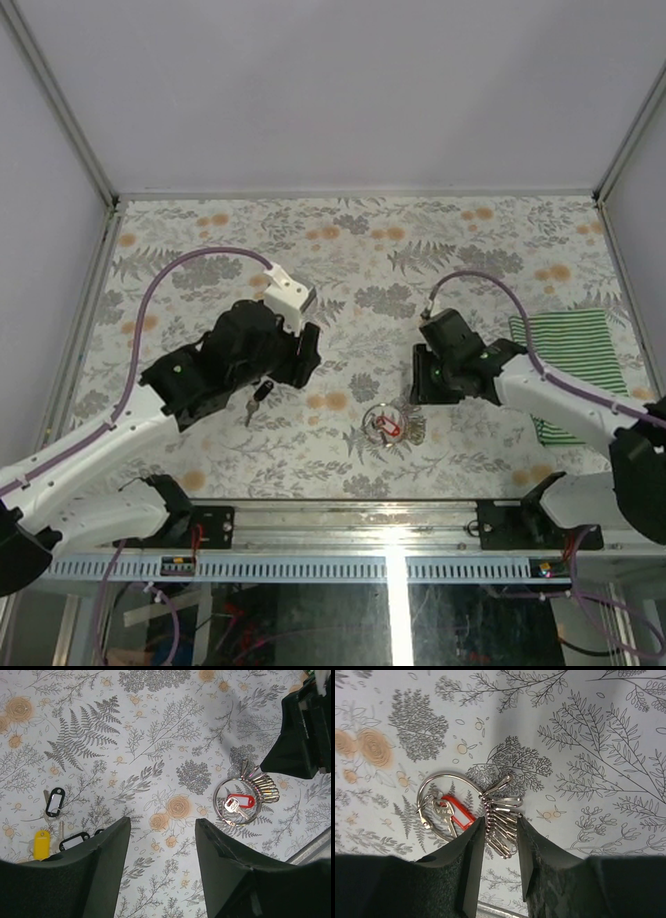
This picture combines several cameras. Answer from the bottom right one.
The left/right gap between the gripper fingers and the red-tagged key at (455, 817) measures 4.8 cm left.
The fingertips would draw level with the red-tagged key at (455, 817) after a forward move of 3.6 cm.
